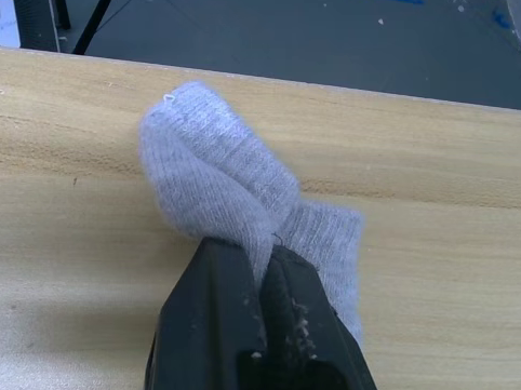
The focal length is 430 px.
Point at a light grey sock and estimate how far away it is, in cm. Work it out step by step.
Pixel: (195, 115)
Endpoints: (168, 95), (296, 202)
Span in pixels = √((296 - 168)² + (202 - 95)²) = 167 px
True span ≈ 4.3 cm
Depth = focal length × true span / span in pixels = 430 × 4.3 / 167 = 11.1 cm
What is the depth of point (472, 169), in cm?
13.2
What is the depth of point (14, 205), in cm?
10.6
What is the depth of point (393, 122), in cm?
13.4
